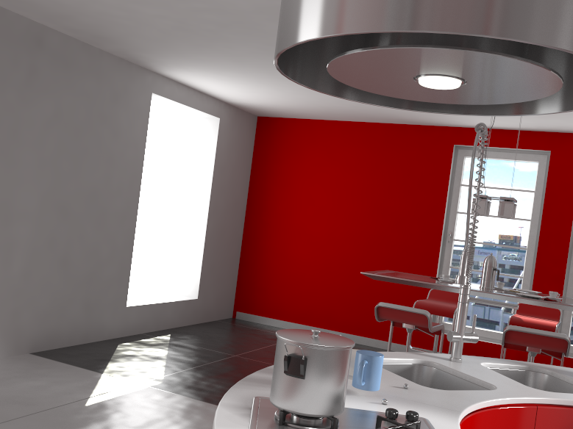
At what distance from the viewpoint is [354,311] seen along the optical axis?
25.1 feet

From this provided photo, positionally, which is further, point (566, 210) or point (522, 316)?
point (566, 210)

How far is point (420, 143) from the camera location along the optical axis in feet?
24.5

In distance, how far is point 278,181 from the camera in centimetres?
817

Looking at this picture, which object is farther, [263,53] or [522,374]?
[263,53]

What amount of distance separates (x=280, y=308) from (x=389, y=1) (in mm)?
7228

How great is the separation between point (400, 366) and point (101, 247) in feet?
13.3

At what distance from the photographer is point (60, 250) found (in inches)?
214

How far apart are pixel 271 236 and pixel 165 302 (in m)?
1.79

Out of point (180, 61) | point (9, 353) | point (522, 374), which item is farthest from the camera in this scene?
point (180, 61)

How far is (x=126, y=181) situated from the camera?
6.13m

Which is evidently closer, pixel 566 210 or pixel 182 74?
pixel 182 74

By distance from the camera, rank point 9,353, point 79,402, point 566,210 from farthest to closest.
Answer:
point 566,210
point 9,353
point 79,402

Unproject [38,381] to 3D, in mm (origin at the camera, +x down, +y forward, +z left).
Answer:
(1173, 4514, 1738)

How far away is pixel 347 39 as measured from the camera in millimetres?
1538

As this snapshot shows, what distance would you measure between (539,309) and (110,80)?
4387mm

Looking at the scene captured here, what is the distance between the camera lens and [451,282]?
5344mm

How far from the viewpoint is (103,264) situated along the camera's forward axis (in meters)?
5.96

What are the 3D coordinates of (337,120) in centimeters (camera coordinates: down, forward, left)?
(-113, 789, -61)

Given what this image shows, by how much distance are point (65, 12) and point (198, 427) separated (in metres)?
2.98

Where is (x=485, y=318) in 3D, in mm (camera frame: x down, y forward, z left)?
(1145, 7174, -2183)

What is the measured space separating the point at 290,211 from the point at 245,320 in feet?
4.91

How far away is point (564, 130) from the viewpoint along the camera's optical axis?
22.1 feet
